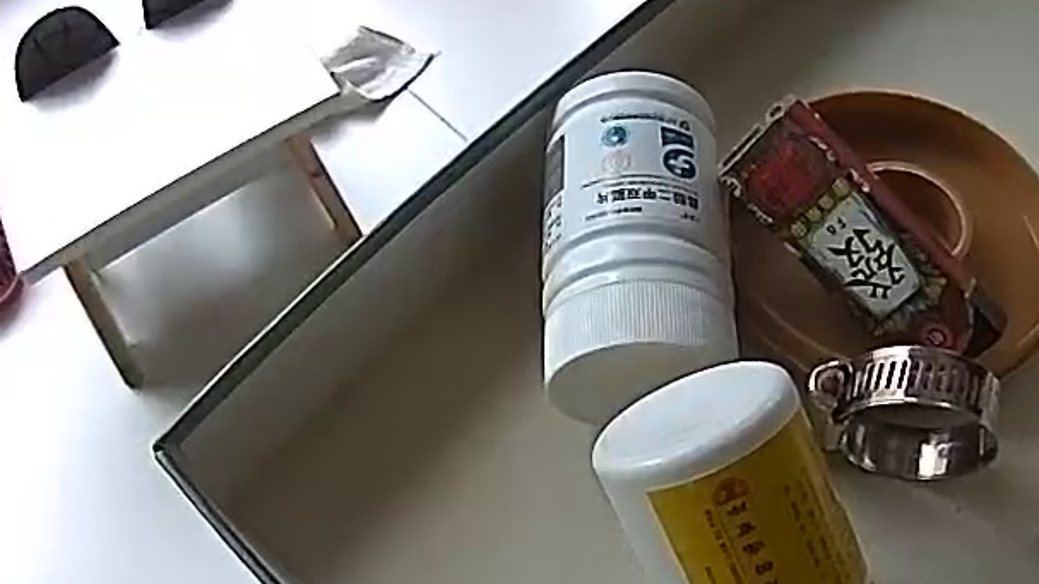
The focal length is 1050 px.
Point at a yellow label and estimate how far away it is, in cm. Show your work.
Position in the image: (759, 533)
Edges: (688, 583), (840, 507)
Apparent size = √((840 − 688)² + (583 − 507)²) = 170 px
Actual size ≈ 2.7 cm
Distance from the camera = focal length × actual size ÷ apparent size = 1050 × 2.7 ÷ 170 = 16.7 cm
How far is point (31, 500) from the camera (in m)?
0.765
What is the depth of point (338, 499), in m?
0.216
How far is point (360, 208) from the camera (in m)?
0.910
